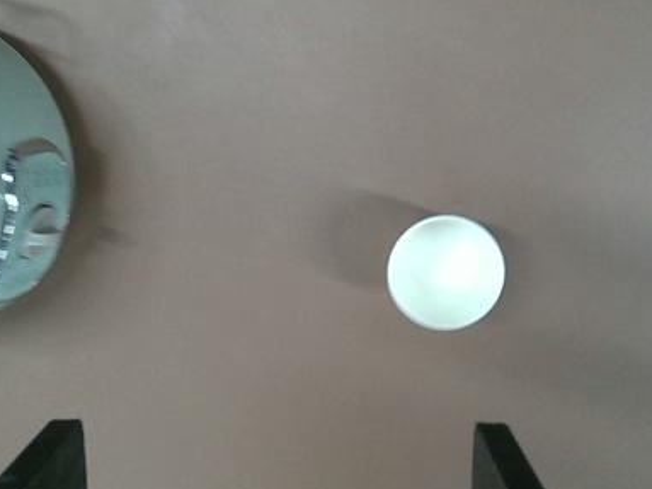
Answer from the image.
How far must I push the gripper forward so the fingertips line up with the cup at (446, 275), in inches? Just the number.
11.6
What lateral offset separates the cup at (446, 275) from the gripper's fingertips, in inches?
right 3.8
